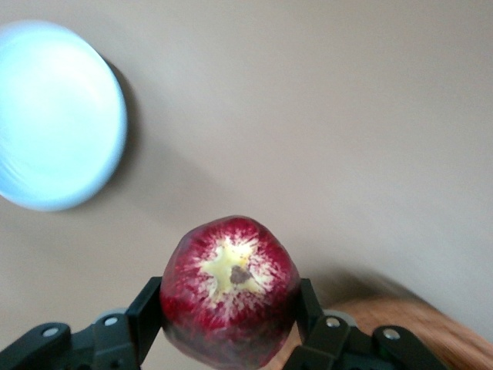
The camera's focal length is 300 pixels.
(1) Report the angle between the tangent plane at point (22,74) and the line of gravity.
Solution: 85°
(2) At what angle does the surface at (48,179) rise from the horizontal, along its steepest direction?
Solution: 19°
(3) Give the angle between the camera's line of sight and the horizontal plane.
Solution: 84°
